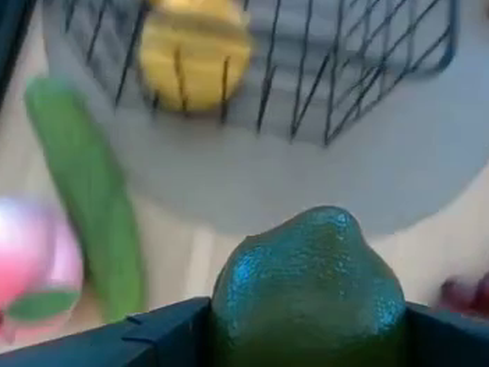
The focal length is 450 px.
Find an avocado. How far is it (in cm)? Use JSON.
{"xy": [305, 353], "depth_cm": 8.9}
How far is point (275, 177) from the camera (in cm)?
32.6
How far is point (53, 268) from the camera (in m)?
0.237
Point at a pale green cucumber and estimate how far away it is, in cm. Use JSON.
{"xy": [85, 170], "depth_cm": 27.2}
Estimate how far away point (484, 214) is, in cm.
34.4
